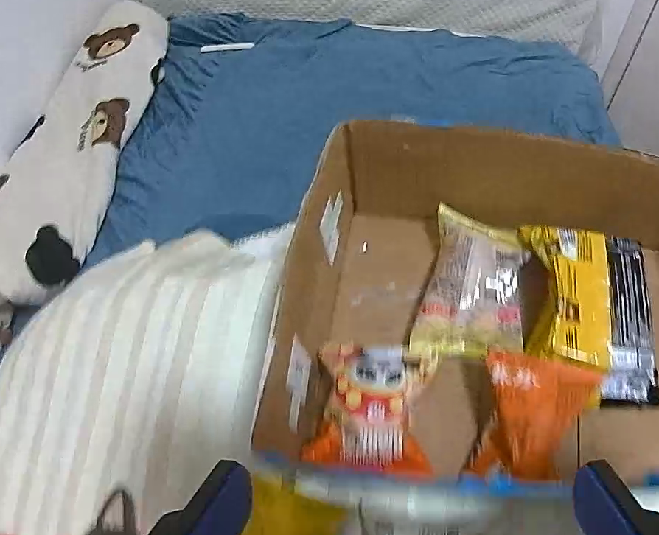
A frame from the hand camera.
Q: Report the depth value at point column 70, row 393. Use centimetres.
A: Approximately 33.6 cm
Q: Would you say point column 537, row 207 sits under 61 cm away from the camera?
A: Yes
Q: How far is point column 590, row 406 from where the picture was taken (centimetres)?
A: Approximately 27.8 cm
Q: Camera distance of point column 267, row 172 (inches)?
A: Approximately 37.3 in
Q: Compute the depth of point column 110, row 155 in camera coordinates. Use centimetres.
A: Approximately 94.8 cm
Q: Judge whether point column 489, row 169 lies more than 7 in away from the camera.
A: Yes
